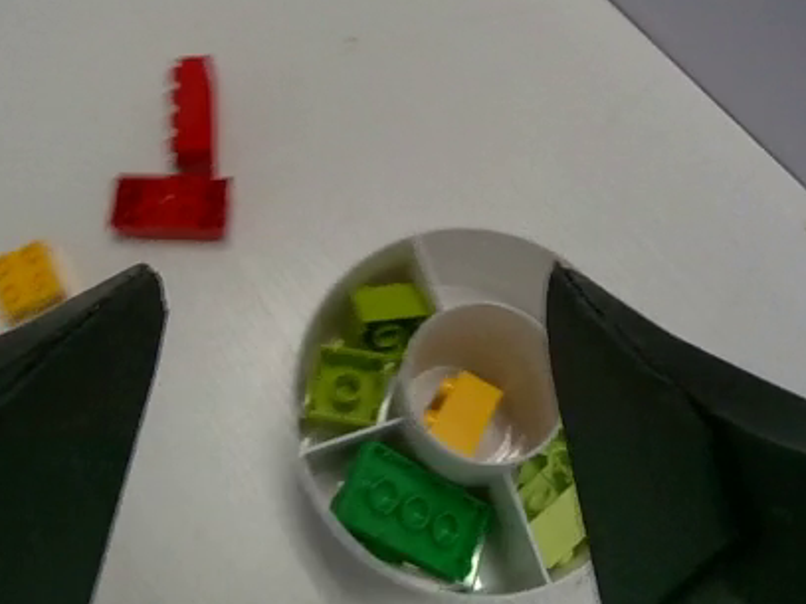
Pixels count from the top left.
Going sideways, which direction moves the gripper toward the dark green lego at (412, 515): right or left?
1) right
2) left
1)
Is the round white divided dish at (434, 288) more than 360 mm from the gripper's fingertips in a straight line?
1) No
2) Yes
1)
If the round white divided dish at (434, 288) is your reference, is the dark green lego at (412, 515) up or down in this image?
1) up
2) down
2)
